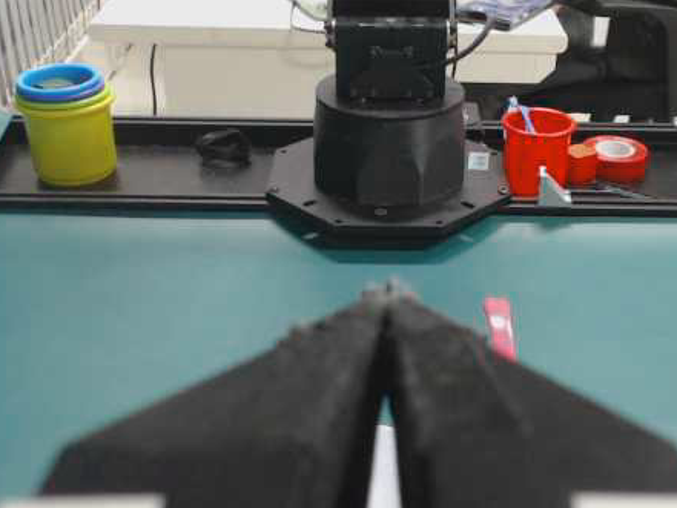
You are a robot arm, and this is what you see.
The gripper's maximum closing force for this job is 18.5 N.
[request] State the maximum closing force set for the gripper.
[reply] 18.5 N
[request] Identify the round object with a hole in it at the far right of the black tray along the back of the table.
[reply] It is a roll of red tape.
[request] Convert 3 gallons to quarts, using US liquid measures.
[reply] 3 US gallons is 12 quarts.
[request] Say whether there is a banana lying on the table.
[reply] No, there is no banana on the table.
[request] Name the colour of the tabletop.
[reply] Teal green
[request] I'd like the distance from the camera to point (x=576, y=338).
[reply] Roughly 64 cm.
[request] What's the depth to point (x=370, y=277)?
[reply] Roughly 70 cm.
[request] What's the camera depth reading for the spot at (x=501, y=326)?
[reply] Roughly 63 cm.
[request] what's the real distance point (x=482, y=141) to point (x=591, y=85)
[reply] Roughly 106 cm.
